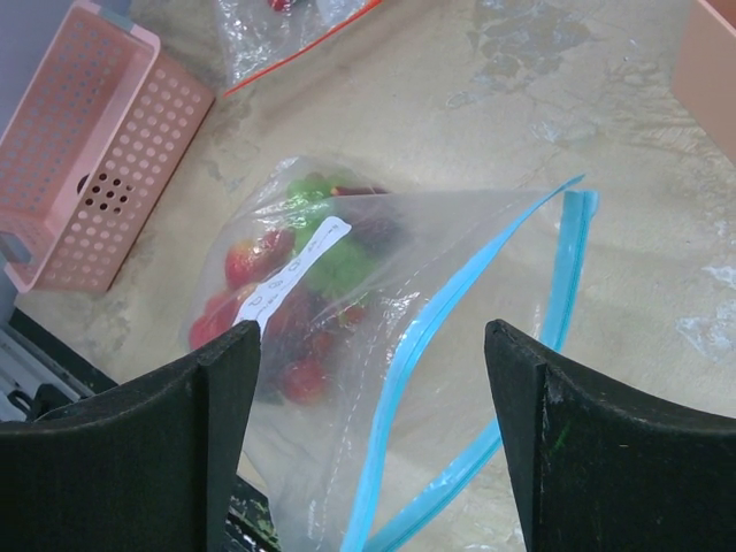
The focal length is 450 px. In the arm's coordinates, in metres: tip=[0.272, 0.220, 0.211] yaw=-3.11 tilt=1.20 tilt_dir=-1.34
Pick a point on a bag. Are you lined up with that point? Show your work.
Bag: at (326, 229)
Going straight down, the gripper lands at: (426, 345)
Error right in the picture ≈ -0.079 m
Error up in the picture ≈ 0.080 m
Picture right, in the arm's axes = (cos(yaw), sin(yaw)) = (cos(-3.11), sin(-3.11)) = (-1.000, -0.032)
Picture up, in the arm's axes = (-sin(yaw), cos(yaw)) = (0.032, -1.000)
Move = error right × picture right + error up × picture up = -0.079 × (-1.000, -0.032) + 0.080 × (0.032, -1.000) = (0.082, -0.077) m
Target = tip + move = (0.272, 0.220) + (0.082, -0.077) = (0.354, 0.143) m
Length of the move = √(0.082² + (-0.077)²) = 0.112 m
Lined up (within 0.02 m)? 0.112 ≥ 0.02, so no
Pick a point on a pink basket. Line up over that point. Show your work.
Pink basket: at (87, 212)
Going straight down, the gripper lands at: (426, 345)
Error right in the picture ≈ -0.390 m
Error up in the picture ≈ 0.163 m
Picture right, in the arm's axes = (cos(yaw), sin(yaw)) = (cos(-3.11), sin(-3.11)) = (-1.000, -0.032)
Picture up, in the arm's axes = (-sin(yaw), cos(yaw)) = (0.032, -1.000)
Move = error right × picture right + error up × picture up = -0.390 × (-1.000, -0.032) + 0.163 × (0.032, -1.000) = (0.395, -0.151) m
Target = tip + move = (0.272, 0.220) + (0.395, -0.151) = (0.667, 0.069) m
Length of the move = √(0.395² + (-0.151)²) = 0.423 m
Already lined up (within 0.02 m)? 0.423 ≥ 0.02, so no
